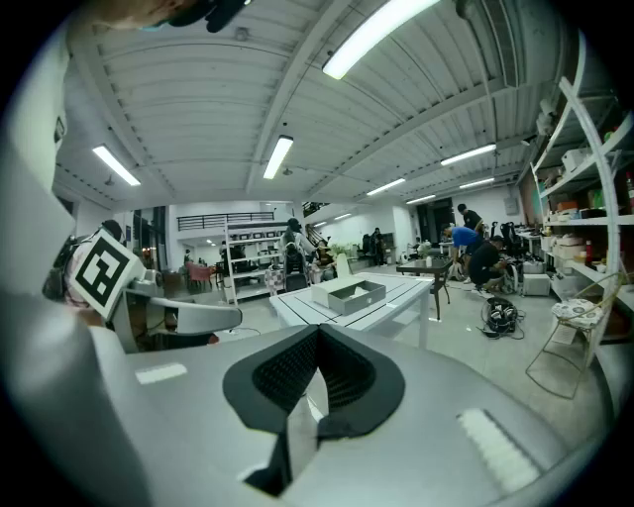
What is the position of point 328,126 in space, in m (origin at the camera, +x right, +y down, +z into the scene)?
(0.135, -1.869, 1.845)

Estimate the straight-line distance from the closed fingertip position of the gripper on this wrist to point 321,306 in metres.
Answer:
0.544

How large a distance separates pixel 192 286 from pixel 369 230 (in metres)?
5.569

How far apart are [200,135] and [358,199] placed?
4.337m

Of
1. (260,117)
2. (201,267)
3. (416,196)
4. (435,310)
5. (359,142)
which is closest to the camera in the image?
(260,117)

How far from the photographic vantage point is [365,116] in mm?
1649

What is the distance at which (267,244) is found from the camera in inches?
145.05

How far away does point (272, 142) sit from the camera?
2011mm

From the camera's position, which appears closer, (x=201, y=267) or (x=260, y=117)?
(x=260, y=117)

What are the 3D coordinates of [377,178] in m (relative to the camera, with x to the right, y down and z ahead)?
(1.625, -2.022, 3.761)

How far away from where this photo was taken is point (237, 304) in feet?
9.472

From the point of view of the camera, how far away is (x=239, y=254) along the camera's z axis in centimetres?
331.7

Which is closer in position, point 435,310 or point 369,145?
point 435,310

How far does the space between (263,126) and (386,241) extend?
4.235 metres

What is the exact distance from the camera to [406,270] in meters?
1.727

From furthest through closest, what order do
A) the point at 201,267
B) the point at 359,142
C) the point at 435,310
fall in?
1. the point at 201,267
2. the point at 359,142
3. the point at 435,310

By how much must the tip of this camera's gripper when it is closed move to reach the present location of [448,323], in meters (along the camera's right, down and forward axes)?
(1.513, 0.789, 1.218)

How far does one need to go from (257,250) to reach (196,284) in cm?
209.0

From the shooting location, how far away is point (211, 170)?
231.7 cm

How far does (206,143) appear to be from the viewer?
161.0cm

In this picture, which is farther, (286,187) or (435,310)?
(286,187)

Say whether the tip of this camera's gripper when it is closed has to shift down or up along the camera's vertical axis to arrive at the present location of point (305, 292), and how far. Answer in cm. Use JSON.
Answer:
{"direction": "down", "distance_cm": 18.6}

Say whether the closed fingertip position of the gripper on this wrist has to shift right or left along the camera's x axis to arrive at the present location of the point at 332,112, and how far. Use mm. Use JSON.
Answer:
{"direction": "right", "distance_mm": 181}

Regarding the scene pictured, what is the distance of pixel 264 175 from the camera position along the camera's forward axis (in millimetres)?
2484

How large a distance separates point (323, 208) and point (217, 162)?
3265 mm

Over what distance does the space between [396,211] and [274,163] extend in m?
3.746

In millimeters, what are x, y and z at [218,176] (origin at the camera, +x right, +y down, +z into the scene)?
(-2115, -1568, 2595)
